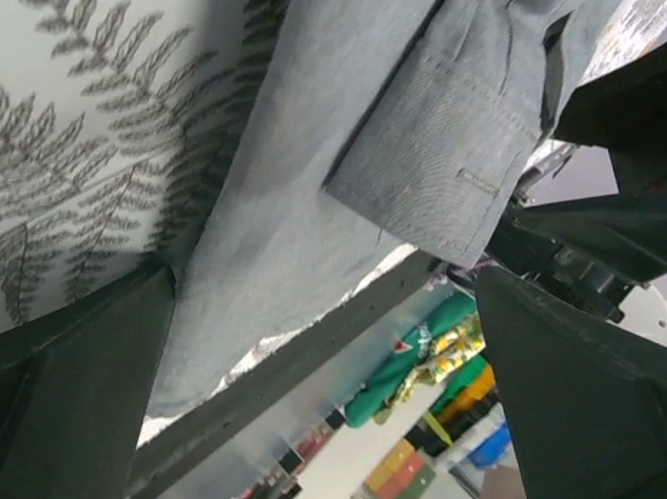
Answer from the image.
**Align with the grey cloth located at 282,249: left or right?**
left

**Question for the scene: gripper goes 2 inches ahead in its facing direction — is the grey cloth located at 282,249 still beyond it?**
no

